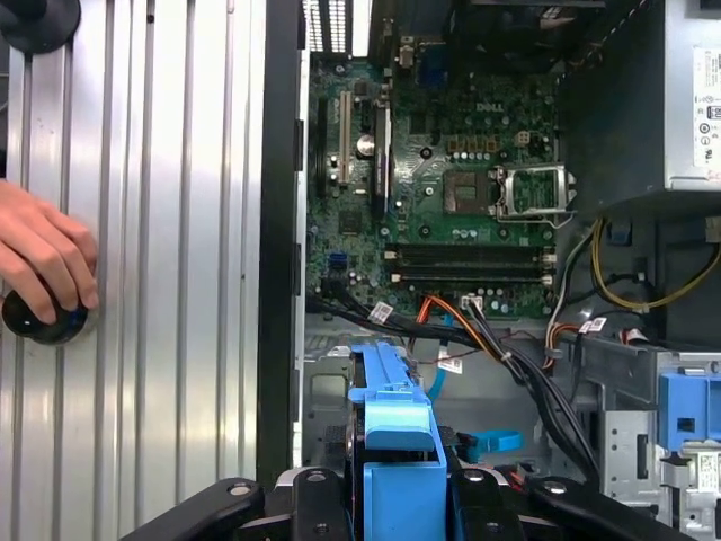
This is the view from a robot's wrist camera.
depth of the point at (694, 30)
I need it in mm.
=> 290 millimeters
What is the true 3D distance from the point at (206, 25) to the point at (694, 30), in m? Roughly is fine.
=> 0.41 meters
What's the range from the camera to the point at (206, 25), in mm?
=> 446 millimeters
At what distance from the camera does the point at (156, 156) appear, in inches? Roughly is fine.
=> 17 inches
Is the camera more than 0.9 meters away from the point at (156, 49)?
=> no
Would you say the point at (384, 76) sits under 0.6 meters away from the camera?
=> yes
